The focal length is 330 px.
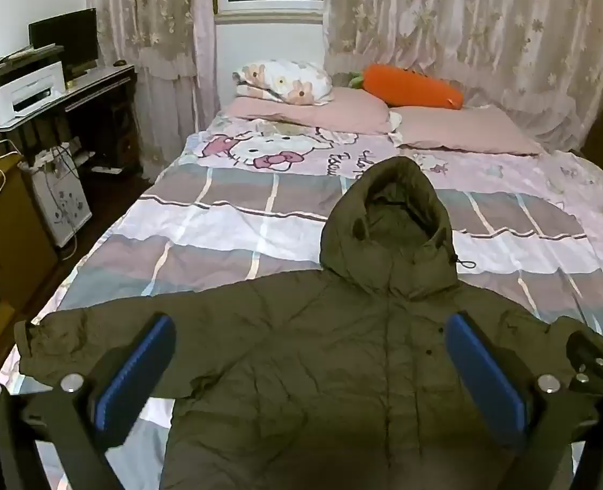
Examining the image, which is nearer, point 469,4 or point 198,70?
point 469,4

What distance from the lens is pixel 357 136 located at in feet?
3.90

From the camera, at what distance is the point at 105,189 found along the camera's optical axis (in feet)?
5.66

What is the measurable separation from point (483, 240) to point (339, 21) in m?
1.09

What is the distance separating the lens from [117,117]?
59.88 inches

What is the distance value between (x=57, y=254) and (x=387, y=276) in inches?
63.66

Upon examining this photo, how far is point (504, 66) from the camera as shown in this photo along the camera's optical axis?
3.683 ft

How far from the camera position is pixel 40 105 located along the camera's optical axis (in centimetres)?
98.6

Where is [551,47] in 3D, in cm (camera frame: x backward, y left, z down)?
(-97.9, -115.7, -88.4)

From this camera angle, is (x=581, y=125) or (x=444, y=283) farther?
(x=581, y=125)

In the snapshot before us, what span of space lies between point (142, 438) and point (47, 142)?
4.685 feet

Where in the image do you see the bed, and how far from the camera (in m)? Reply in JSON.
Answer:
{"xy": [223, 222], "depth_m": 0.766}

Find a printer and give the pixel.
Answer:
[24, 93]

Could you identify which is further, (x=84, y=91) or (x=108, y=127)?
(x=108, y=127)

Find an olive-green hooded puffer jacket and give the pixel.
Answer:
(324, 387)

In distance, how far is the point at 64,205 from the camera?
1299 mm

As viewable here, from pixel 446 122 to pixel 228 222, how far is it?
0.94 m

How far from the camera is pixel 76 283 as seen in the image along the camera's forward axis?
595 mm

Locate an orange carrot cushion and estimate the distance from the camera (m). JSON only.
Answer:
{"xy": [410, 85], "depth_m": 1.237}

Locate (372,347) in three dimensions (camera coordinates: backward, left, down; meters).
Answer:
(-0.434, -0.098, 0.143)

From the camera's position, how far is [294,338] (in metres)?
0.42
